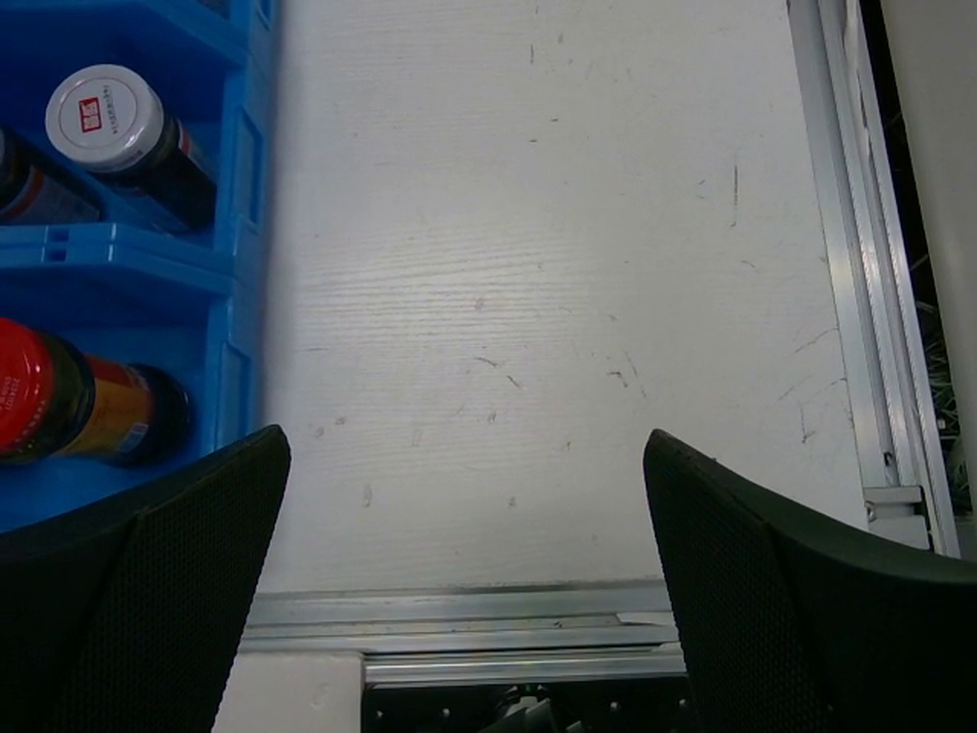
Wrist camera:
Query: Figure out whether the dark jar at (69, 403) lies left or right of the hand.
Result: left
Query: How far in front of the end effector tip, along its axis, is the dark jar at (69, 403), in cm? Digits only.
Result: 8.2
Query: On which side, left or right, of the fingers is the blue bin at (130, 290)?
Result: left
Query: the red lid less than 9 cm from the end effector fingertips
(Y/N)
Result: N
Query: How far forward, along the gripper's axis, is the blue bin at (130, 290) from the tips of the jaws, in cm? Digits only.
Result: 16.6
